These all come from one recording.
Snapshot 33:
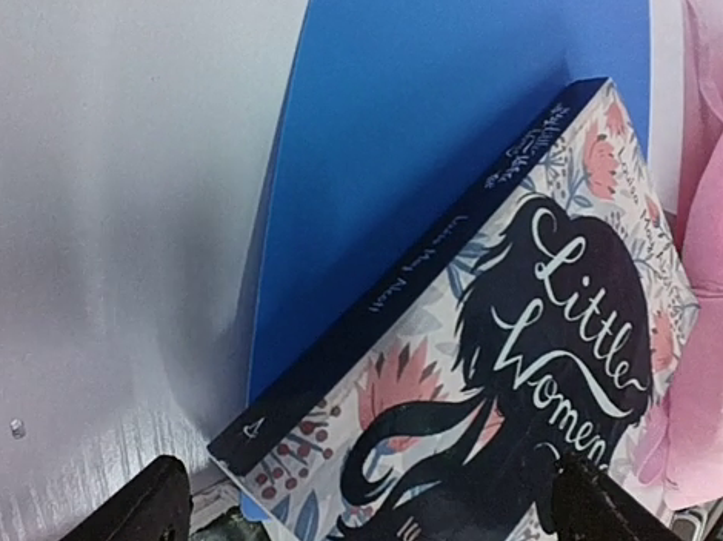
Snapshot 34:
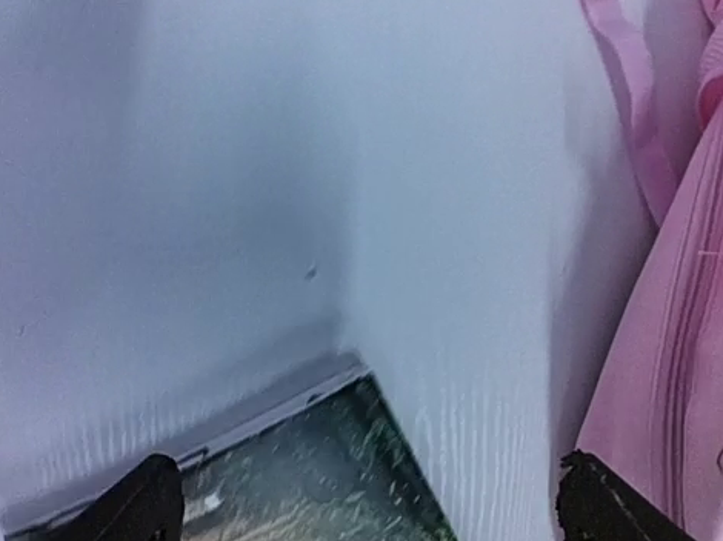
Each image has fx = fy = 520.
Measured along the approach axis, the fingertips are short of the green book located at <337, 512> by 0.039 metres.
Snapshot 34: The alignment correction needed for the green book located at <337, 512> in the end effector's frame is 0.014 metres left and 0.073 metres down.
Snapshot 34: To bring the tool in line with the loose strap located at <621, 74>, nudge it right.
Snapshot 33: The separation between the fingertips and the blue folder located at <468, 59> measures 0.134 metres.
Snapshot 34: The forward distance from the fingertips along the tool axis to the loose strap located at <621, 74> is 0.167 metres.
